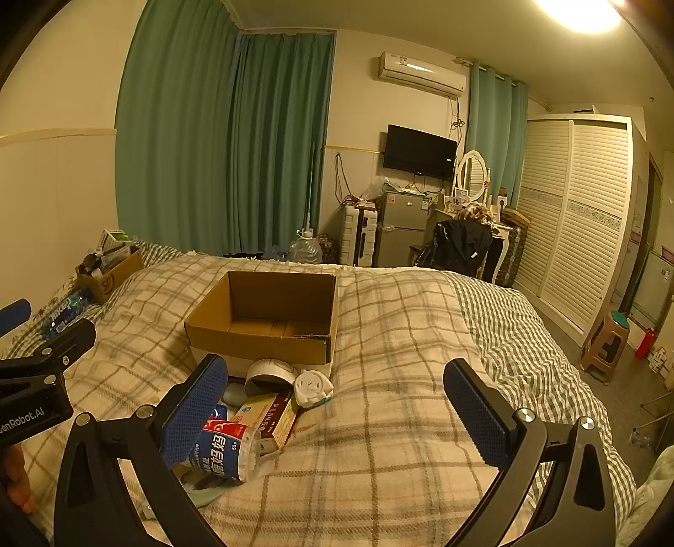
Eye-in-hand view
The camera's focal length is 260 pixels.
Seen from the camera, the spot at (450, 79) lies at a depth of 70.1 in.
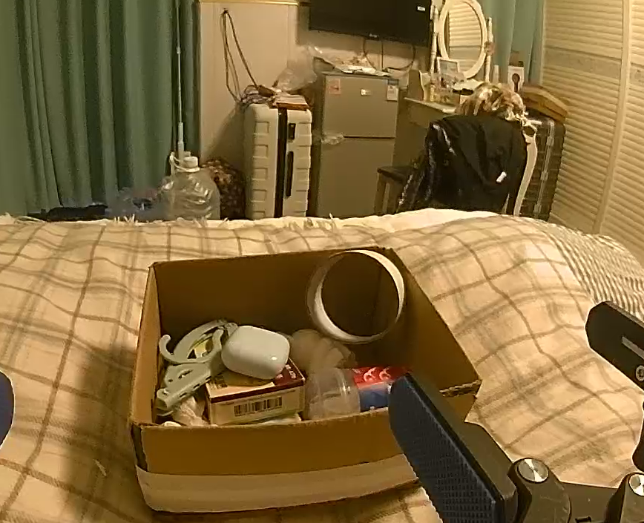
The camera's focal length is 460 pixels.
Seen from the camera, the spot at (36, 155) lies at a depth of 78.6 in.
